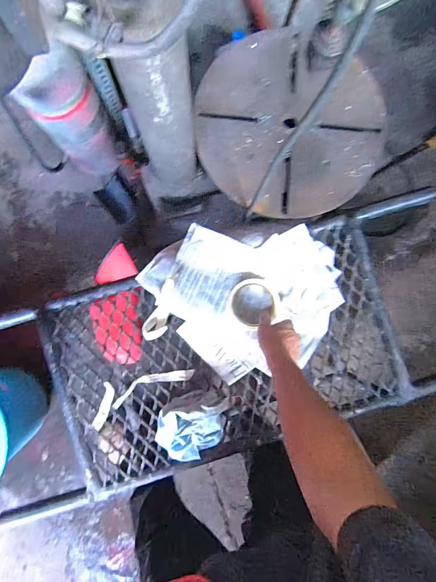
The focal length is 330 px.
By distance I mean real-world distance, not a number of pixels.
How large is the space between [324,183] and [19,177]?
106.1cm

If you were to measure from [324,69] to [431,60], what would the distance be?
95.5cm

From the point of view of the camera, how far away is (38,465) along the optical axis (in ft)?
3.795

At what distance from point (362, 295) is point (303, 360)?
0.180 meters

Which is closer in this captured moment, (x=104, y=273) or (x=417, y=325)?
(x=104, y=273)

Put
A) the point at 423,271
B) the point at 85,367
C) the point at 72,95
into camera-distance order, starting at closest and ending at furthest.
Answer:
the point at 85,367 < the point at 72,95 < the point at 423,271

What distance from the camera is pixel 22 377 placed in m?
1.099

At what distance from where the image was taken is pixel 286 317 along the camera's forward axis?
65.1 cm

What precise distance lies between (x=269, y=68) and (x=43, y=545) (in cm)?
159.6

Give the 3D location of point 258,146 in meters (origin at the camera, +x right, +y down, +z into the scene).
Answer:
(0.086, -0.302, 0.698)

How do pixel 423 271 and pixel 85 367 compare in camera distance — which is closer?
pixel 85 367

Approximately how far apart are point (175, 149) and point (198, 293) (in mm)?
264

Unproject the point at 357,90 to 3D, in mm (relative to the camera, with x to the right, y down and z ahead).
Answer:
(301, -433, 718)

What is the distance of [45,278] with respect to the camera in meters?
1.244

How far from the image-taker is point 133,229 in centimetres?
117.3

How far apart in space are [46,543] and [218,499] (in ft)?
2.027

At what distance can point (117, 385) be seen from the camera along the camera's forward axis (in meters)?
0.653

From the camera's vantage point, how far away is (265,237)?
67.2 cm

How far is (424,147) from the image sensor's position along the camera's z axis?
1.217 m

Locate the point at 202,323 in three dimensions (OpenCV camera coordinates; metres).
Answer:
(-0.030, 0.064, 0.660)

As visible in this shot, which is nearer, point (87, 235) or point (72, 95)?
point (72, 95)

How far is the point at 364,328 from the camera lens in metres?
0.674

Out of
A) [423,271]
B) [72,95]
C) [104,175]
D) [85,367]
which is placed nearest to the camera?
[85,367]
